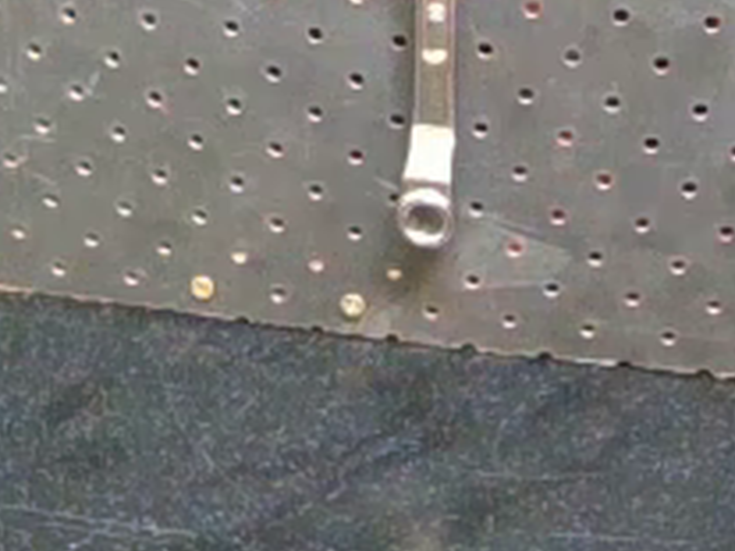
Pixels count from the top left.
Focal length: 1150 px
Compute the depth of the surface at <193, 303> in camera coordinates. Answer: Looks like 15.8 inches.
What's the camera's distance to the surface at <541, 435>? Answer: 13.8 inches or so.
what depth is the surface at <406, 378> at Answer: The camera is 14.8 inches from the surface at <406, 378>.
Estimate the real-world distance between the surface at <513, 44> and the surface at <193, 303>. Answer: Roughly 5.7 inches.
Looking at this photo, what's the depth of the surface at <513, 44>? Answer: About 13.1 inches from the camera.
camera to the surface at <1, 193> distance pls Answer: It's about 15.7 inches away.
